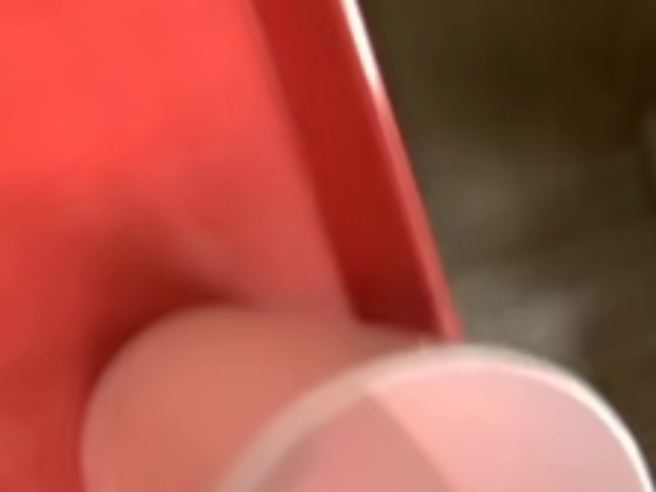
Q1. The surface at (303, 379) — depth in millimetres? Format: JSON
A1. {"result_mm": 122}

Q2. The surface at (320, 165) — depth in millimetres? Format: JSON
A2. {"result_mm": 202}

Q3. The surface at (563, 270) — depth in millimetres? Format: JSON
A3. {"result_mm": 242}

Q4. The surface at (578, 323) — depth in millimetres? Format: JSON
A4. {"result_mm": 246}

